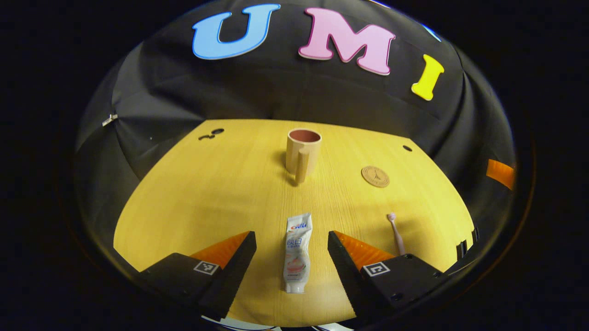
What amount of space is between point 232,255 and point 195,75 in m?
0.668

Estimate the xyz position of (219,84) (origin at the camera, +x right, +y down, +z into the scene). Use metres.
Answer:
(-0.292, -0.377, 0.438)

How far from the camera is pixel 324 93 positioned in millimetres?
493

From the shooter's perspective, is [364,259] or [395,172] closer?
[364,259]

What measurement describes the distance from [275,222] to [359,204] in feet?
0.617

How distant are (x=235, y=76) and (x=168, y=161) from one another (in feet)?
1.383

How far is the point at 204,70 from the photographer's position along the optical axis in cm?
36.5

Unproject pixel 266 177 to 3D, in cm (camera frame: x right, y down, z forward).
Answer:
(-6.6, 2.6, 34.9)

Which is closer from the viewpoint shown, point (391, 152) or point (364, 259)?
point (364, 259)

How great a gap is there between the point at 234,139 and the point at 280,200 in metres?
0.319

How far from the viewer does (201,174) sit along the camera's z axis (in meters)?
0.336

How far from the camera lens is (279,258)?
20.1 centimetres

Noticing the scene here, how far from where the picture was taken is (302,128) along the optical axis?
0.339 metres

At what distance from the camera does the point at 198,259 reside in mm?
68

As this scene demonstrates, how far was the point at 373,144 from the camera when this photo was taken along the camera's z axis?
1.739 ft

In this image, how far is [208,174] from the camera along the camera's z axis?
1.115 feet

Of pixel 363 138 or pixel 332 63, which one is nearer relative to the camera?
pixel 332 63

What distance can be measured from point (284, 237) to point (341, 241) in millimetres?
145

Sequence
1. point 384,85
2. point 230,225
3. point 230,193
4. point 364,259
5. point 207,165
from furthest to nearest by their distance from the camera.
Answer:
point 384,85 → point 207,165 → point 230,193 → point 230,225 → point 364,259

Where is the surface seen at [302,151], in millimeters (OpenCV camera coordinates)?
(17, -35, 275)

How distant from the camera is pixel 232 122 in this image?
0.582 metres

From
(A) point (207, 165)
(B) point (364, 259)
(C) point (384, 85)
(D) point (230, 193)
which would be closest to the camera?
(B) point (364, 259)

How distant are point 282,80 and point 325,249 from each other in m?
0.587
